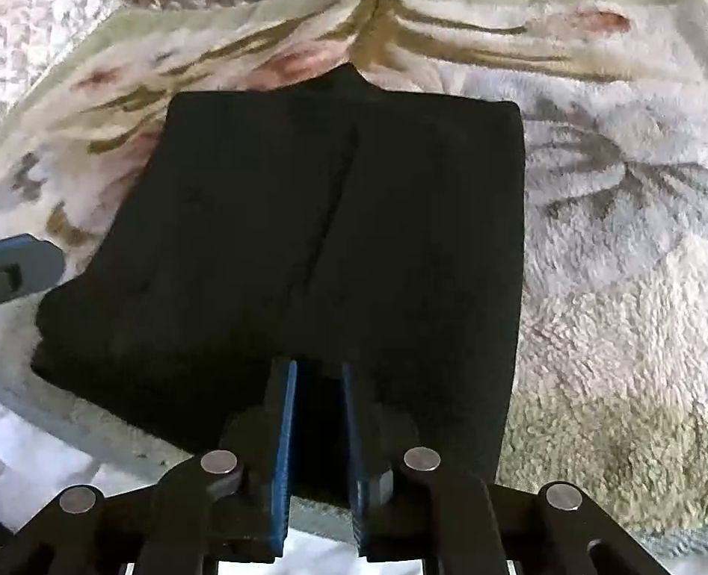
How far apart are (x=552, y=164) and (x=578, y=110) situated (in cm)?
5.6

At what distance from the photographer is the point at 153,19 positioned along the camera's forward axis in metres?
0.484

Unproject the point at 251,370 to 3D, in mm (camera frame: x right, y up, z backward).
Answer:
(-32, -27, -144)

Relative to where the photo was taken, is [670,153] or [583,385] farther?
[670,153]

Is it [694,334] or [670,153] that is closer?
[694,334]

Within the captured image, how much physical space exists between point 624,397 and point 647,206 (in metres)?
0.096

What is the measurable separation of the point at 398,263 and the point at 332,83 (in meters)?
0.152

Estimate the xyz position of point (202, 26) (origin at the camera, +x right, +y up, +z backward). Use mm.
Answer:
(-170, 298, -445)

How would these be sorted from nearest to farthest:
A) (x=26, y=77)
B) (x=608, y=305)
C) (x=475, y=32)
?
(x=608, y=305) → (x=475, y=32) → (x=26, y=77)

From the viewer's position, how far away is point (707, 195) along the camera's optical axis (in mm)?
177

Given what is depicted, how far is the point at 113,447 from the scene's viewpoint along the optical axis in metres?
0.169

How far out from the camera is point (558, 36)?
288mm

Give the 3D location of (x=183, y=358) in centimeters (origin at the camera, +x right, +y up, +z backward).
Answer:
(-5.8, -2.5, -15.0)

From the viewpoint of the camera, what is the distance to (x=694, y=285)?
0.150 meters

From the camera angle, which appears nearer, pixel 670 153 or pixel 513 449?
pixel 513 449

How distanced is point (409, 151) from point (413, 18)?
0.236 m

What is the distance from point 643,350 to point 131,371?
0.186 meters

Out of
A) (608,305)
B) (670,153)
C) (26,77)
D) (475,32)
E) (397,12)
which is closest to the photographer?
(608,305)

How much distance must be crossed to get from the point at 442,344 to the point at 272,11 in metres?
0.442

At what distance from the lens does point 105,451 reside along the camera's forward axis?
0.560ft

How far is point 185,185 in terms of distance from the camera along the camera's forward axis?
198mm

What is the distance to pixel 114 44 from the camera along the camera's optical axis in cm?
44.9

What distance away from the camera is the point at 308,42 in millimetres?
329
